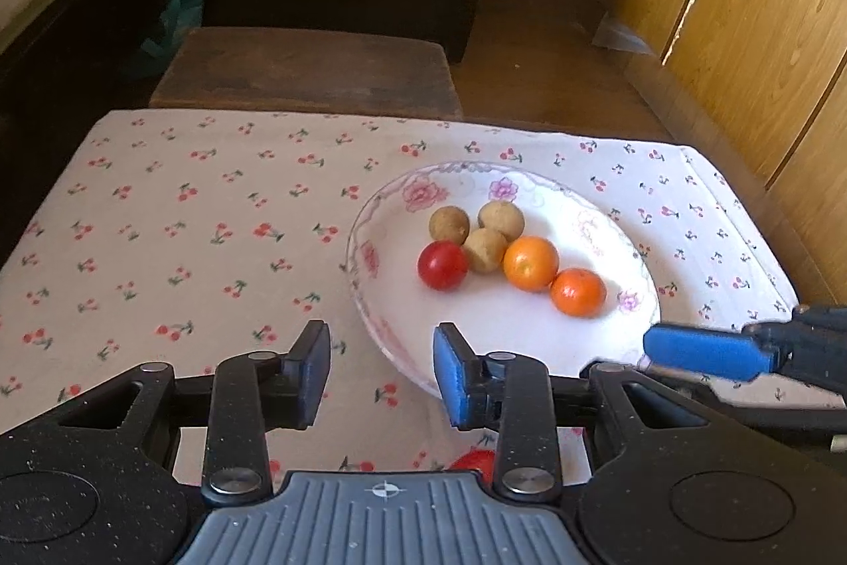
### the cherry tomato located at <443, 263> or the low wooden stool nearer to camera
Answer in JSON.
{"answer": "cherry tomato"}

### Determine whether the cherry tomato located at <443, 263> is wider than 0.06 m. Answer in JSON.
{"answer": false}

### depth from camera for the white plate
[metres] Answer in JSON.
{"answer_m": 0.264}

